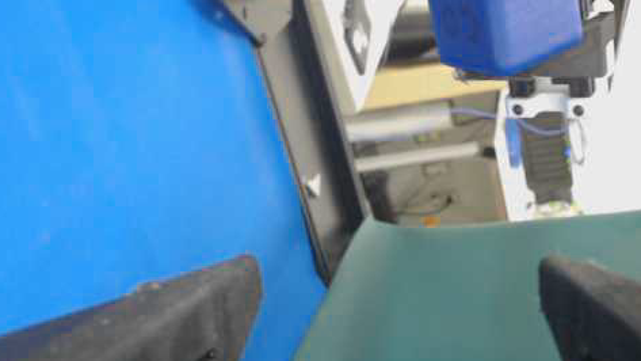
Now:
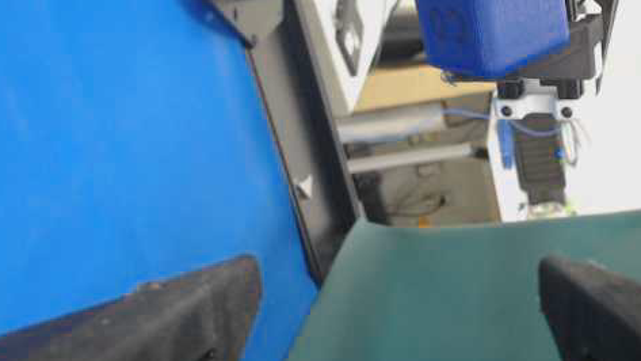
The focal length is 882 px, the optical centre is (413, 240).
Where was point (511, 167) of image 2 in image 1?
[518, 166]
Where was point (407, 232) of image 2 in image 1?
[414, 231]
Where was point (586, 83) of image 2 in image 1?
[597, 81]
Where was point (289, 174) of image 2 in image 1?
[297, 173]
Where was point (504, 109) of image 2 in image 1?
[516, 107]
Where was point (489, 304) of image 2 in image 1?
[498, 304]
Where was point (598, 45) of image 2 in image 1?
[610, 43]
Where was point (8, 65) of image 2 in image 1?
[19, 64]
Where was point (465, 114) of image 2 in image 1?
[473, 113]
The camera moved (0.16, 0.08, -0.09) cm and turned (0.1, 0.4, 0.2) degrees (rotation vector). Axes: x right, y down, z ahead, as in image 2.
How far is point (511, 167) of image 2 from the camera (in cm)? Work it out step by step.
In image 1: (518, 166)
Lens distortion: small
Corrected for the turn = (518, 166) rotated by (-0.1, -0.4, -0.2) degrees = (511, 167)
Shift in x = 511 − 511 = 0 px, too small to triangulate
Depth by eye ≈ 264.5 cm
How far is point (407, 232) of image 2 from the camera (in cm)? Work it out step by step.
In image 1: (414, 231)
Lens distortion: small
Corrected for the turn = (414, 231) rotated by (-0.1, -0.4, -0.2) degrees = (408, 233)
Shift in x = 408 − 407 = 1 px, too small to triangulate
Depth by eye ≈ 101.7 cm
